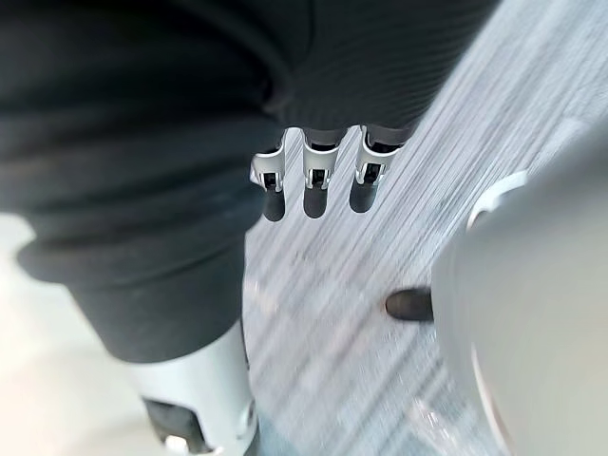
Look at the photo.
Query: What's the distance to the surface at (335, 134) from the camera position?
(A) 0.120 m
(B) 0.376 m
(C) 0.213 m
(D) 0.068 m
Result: A
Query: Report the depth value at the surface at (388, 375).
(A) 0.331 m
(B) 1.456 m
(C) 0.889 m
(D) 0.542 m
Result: D
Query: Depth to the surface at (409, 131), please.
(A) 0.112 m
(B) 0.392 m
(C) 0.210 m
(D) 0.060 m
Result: A
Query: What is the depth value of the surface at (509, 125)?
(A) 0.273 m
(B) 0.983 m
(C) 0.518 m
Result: C
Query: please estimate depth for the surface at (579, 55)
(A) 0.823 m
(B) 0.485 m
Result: B
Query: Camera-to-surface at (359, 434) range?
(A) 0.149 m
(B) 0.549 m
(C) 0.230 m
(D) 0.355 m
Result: B
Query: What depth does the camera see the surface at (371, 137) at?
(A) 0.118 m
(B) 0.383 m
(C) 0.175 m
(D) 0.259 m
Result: A
